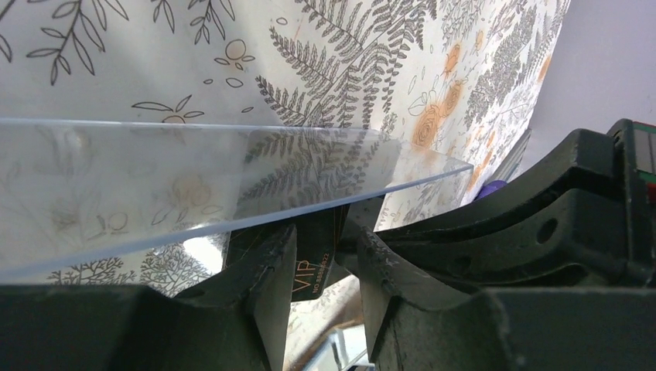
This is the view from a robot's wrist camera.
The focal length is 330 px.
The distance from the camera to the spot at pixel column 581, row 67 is fifty centimetres.
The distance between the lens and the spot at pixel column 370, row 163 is fifteen centimetres.
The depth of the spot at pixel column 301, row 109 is fifteen centimetres.
